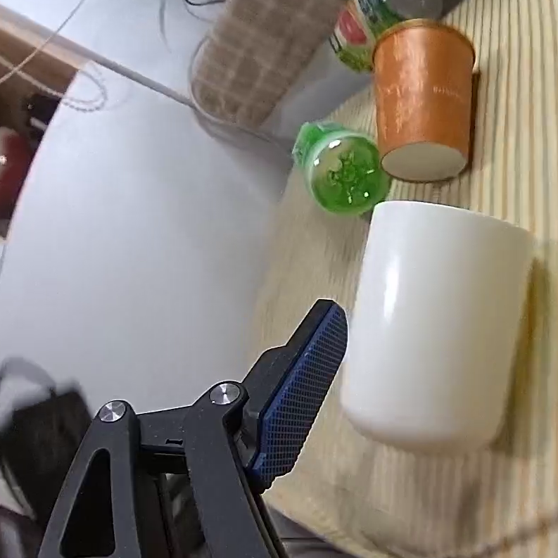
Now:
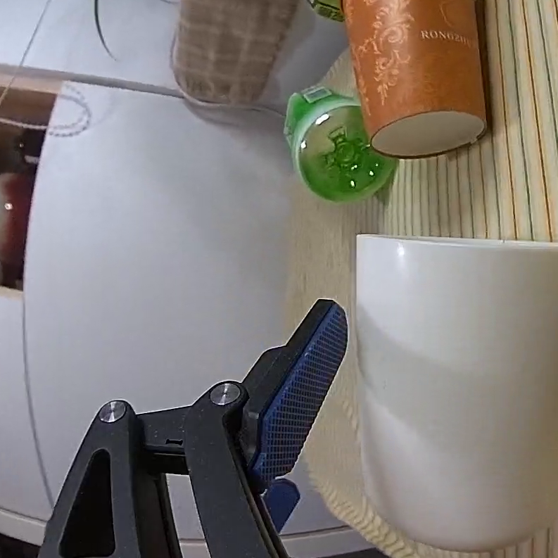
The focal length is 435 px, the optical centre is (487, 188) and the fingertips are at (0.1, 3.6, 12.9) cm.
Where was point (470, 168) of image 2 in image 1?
[449, 196]
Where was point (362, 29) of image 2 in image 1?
[390, 76]
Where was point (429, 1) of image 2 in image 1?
[441, 65]
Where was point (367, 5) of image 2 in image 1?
[396, 60]
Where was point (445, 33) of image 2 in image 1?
[449, 91]
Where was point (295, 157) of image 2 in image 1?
[308, 172]
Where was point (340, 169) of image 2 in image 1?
[342, 186]
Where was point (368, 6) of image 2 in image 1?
[397, 60]
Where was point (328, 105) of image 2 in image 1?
[340, 133]
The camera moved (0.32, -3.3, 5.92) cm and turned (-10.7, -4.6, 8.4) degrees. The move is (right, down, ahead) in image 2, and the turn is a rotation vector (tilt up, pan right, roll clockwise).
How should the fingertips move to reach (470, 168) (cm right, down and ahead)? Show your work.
In image 1: (449, 196)
Lens distortion: small
Without the rotation = (449, 196) rotated by (10.7, 4.6, -8.4) degrees = (479, 117)
Parallax in y = 117 - 168 = -51 px
Pixels from centre = 117 - 188 = -71 px
Depth = (focal length * move down - pixels from centre * move ahead) / parallax = (435 * (-3.3) - (-71) * 5.92) / (-51) = (-1435.5 - (-420.32)) / (-51) = -1015.18 / (-51) = 19.9 cm
Right of the camera = (x - centre x) * depth / focal length = (470 - 487) * 19.9 / 435 = -0.8 cm
Down from the camera = (y - centre y) * depth / focal length = (168 - 188) * 19.9 / 435 = -0.9 cm
Offset = (right, down, depth) - fingertips = (-0.8, -0.9, 19.9) - (0.1, 3.6, 12.9) = (-0.9, -4.5, 7.0) cm
Would the fingertips close on that exact spot? no
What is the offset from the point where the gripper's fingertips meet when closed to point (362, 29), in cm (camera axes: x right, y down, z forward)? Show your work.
In image 1: (390, 76)
Lens distortion: large, but it has little effect on this depth
Without the rotation = (390, 76) rotated by (10.7, 4.6, -8.4) degrees = (399, 1)
Parallax in x = 399 - 362 = 37 px
Pixels from centre = 399 - 487 = -88 px
Depth = (focal length * move right - pixels from centre * move ahead) / parallax = (435 * 0.32 - (-88) * 5.92) / 37 = (139.2 - (-520.96)) / 37 = 660.16 / 37 = 17.8 cm
Right of the camera: about -5.5 cm
Down from the camera: about -7.0 cm
Offset = (right, down, depth) - fingertips = (-5.5, -7.0, 17.8) - (0.1, 3.6, 12.9) = (-5.6, -10.6, 4.9) cm
Would the fingertips close on that exact spot? no
